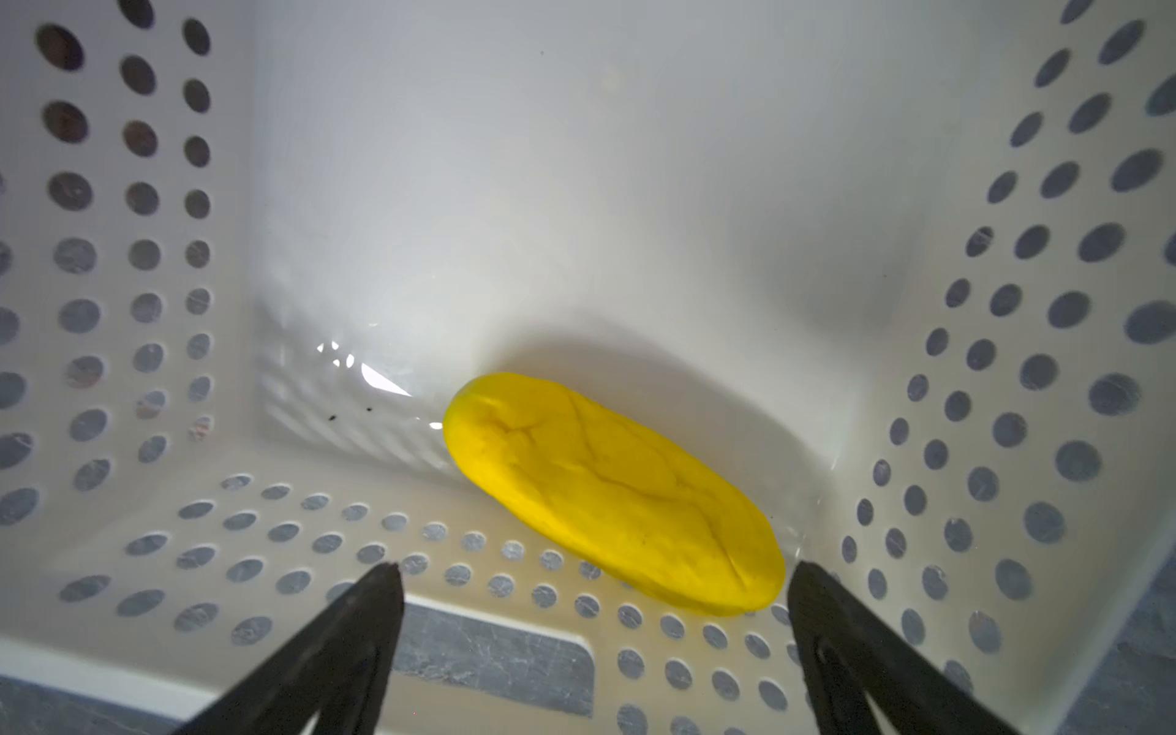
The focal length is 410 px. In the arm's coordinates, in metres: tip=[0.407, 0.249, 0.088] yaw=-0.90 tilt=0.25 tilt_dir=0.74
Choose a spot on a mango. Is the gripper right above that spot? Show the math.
Mango: at (610, 495)
Where the gripper would land: (594, 506)
Offset right in the picture ≈ 0.005 m
Offset up in the picture ≈ 0.003 m
Picture right, in the arm's axes = (cos(yaw), sin(yaw)) = (cos(-0.90), sin(-0.90)) = (0.622, -0.783)
Picture up, in the arm's axes = (-sin(yaw), cos(yaw)) = (0.783, 0.622)
Move = offset right · picture right + offset up · picture up = 0.005 · (0.622, -0.783) + 0.003 · (0.783, 0.622) = (0.005, -0.002) m
New position = tip + move = (0.407, 0.249) + (0.005, -0.002) = (0.412, 0.247) m
Distance to move = √(0.005² + (-0.002)²) = 0.005 m
Lined up (within 0.02 m)? 0.005 < 0.02, so yes
